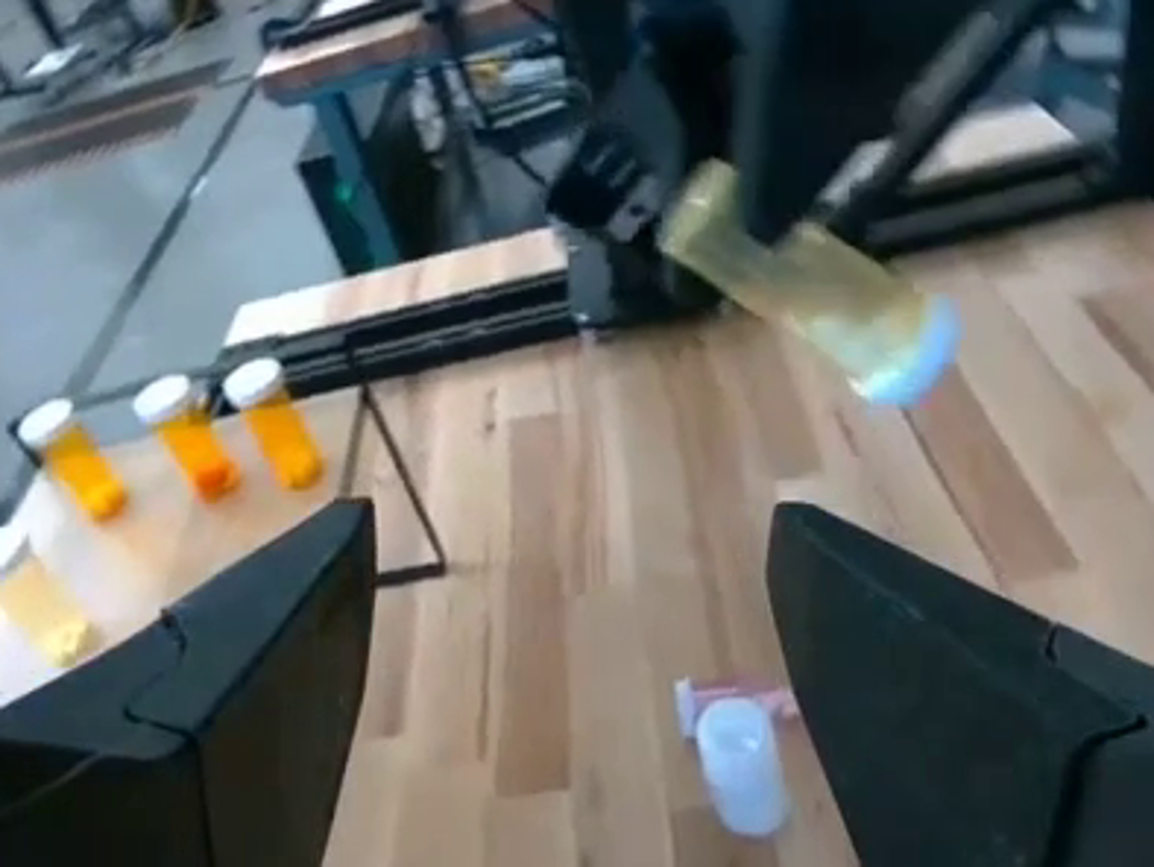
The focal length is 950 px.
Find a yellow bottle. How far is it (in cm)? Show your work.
Pixel: (253, 385)
Opposite edges: (245, 364), (307, 487)
Span in pixels = sqrt((307 - 245)^2 + (487 - 364)^2) = 138 px
True span ≈ 6.7 cm
Depth = focal length * true span / span in pixels = 950 * 6.7 / 138 = 46.1 cm
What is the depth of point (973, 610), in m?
0.077
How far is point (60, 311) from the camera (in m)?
3.156
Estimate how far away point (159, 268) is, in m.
3.195
